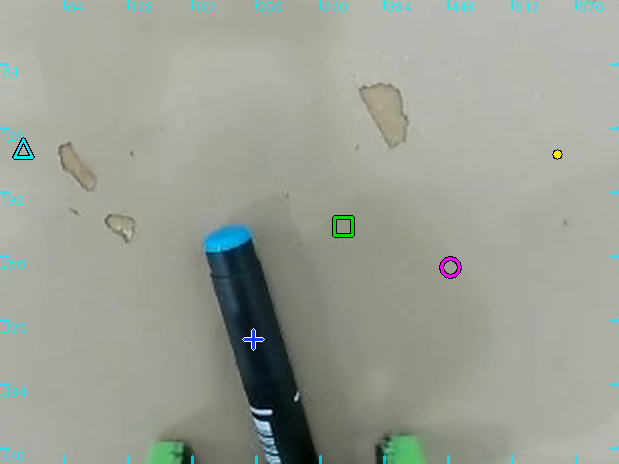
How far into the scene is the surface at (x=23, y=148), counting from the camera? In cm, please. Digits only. 12.9
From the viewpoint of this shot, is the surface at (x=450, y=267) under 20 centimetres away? Yes.
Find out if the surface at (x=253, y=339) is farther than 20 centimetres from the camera No.
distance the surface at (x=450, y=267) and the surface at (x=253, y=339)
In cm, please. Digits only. 4.1
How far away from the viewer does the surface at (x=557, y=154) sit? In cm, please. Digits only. 13.5
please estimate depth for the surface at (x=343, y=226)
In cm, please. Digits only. 13.7
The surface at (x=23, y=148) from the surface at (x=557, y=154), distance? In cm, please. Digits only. 10.1
